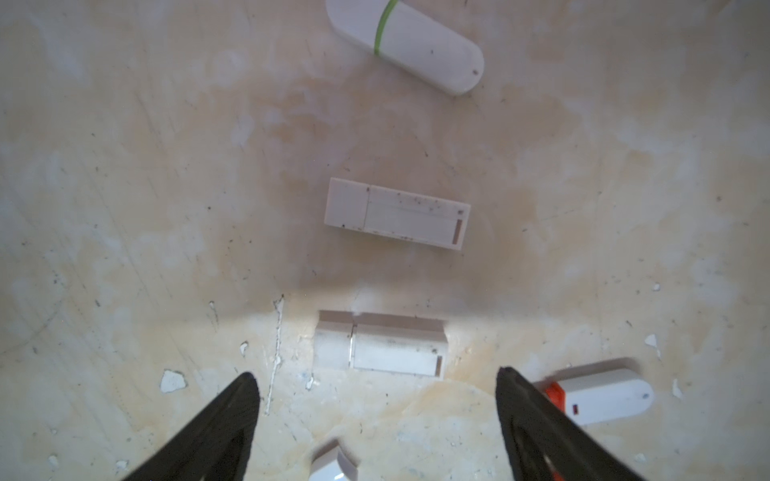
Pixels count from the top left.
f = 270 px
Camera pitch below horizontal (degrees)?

78

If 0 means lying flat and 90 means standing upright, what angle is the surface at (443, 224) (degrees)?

6

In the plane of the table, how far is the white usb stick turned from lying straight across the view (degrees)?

11

